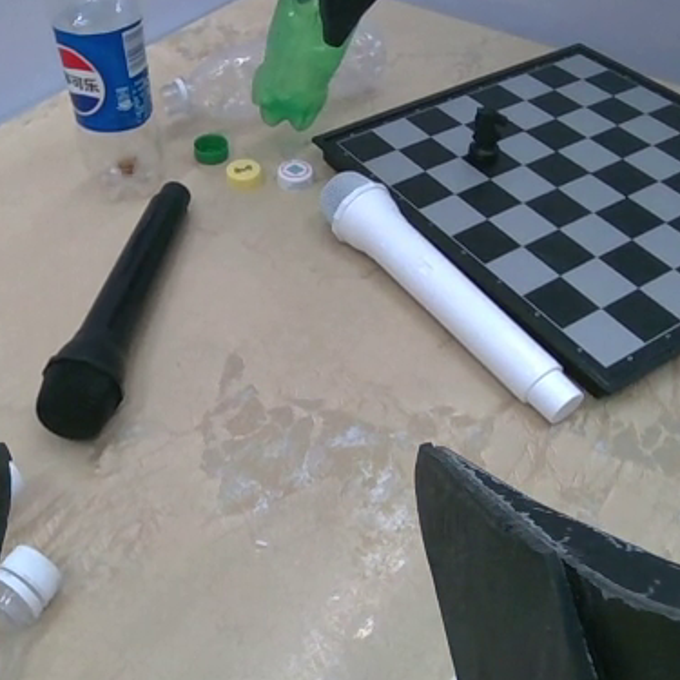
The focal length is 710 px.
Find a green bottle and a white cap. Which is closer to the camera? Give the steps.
Green bottle: at (292, 80), depth ~ 53.5 cm
White cap: at (26, 570), depth ~ 33.8 cm
Compare the depths: 33.8 < 53.5
Closer to the camera: white cap
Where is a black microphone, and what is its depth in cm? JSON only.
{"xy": [82, 392], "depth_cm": 40.0}
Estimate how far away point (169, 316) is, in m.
0.49
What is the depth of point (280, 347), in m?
0.47
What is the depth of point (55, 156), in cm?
62.8
